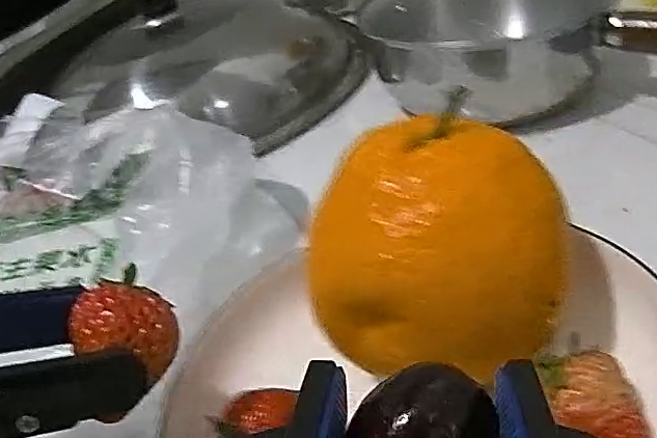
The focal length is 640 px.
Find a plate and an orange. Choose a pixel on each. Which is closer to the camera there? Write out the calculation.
Plate: at (263, 338), depth ≈ 24.9 cm
Orange: at (436, 245), depth ≈ 18.0 cm
Comparison: 18.0 < 24.9
Answer: orange
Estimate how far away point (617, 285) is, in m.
0.23
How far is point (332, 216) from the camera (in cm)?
20.0
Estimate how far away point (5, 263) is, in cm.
36.2
